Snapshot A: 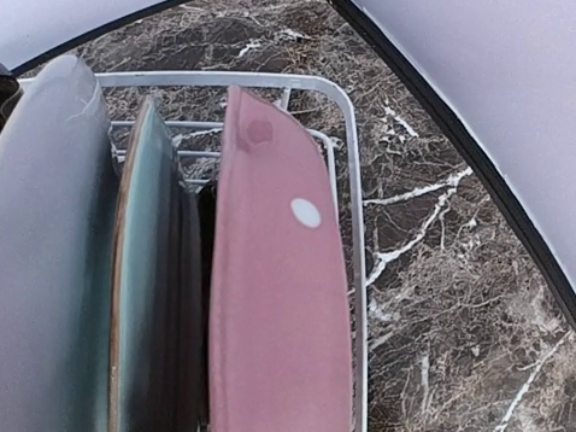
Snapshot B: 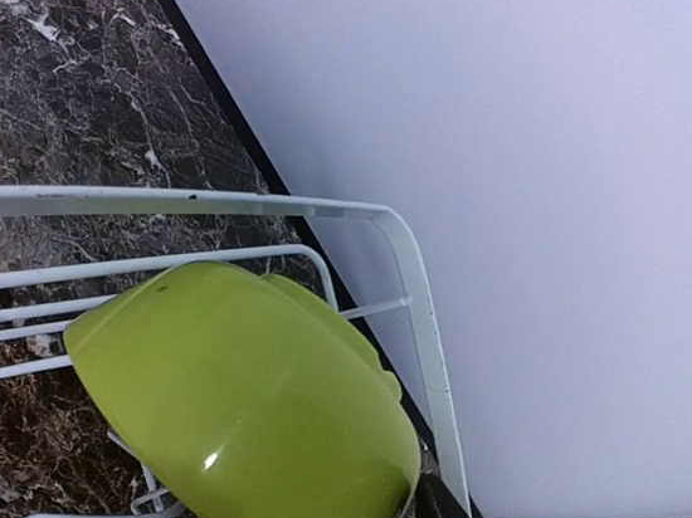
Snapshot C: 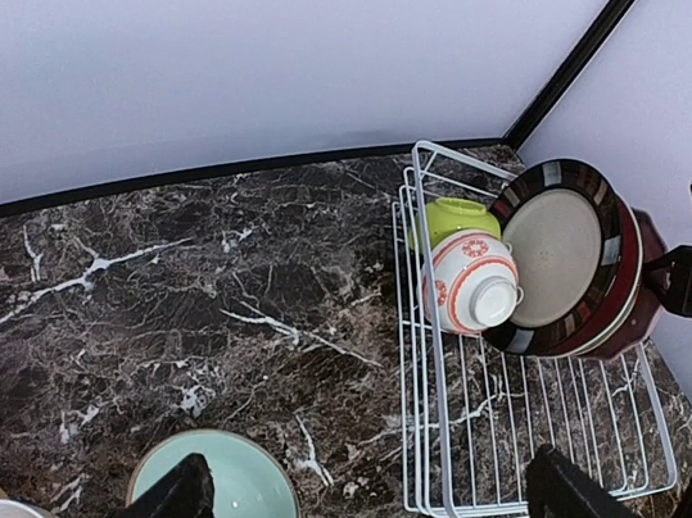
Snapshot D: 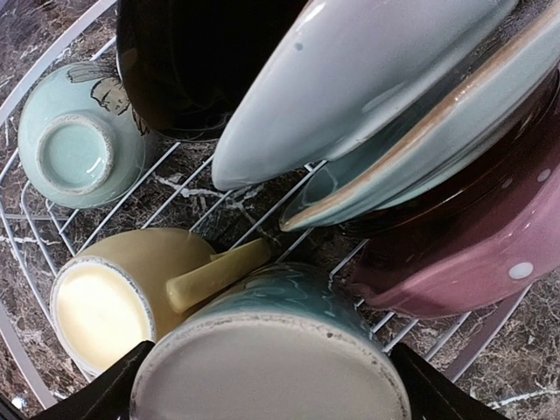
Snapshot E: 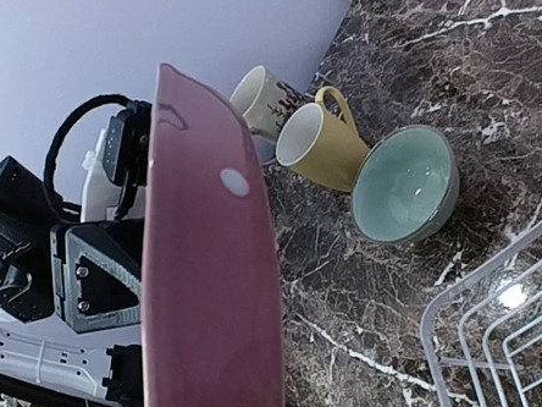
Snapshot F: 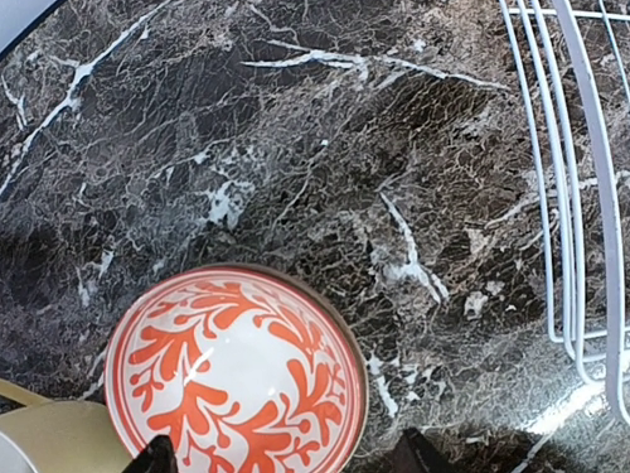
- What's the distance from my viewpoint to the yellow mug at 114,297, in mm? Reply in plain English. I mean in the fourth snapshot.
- It's roughly 105mm from the lens.
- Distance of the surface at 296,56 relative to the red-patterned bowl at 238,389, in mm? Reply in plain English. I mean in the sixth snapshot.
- Around 202mm.
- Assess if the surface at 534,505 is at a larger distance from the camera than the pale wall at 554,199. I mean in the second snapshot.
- yes
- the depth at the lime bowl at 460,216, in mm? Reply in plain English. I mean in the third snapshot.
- About 444mm from the camera.
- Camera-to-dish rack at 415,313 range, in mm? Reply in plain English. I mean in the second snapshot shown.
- 154mm from the camera.
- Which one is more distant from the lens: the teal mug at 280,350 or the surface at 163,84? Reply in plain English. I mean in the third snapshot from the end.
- The surface at 163,84 is more distant.
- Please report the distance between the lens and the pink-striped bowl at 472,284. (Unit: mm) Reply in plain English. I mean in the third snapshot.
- Around 398mm.
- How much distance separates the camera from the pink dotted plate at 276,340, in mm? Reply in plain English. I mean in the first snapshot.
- 66mm or so.
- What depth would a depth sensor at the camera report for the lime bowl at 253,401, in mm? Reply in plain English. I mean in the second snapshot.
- Roughly 66mm.
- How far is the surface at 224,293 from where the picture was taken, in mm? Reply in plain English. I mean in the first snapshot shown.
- About 67mm from the camera.
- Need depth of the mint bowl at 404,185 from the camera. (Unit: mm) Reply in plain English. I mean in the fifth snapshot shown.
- It's 409mm away.
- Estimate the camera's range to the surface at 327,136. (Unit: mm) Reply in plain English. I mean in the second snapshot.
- The camera is 276mm from the surface at 327,136.
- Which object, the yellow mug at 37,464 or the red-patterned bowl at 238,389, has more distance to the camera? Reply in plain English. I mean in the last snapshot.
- It's the red-patterned bowl.
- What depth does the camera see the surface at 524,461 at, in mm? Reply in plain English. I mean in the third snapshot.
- Close to 431mm.
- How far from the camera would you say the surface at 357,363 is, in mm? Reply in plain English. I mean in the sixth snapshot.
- It's about 176mm away.
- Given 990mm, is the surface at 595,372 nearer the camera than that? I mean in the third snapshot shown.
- yes
